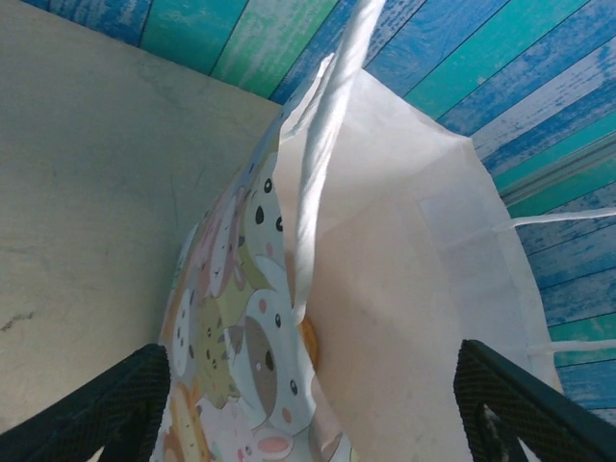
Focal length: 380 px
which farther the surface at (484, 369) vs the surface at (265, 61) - the surface at (265, 61)
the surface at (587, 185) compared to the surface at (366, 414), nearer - the surface at (366, 414)
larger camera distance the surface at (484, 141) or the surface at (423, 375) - the surface at (484, 141)
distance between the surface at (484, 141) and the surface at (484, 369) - 75.4 cm
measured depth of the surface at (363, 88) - 20.1 cm
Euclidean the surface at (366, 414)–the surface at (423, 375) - 5.8 cm
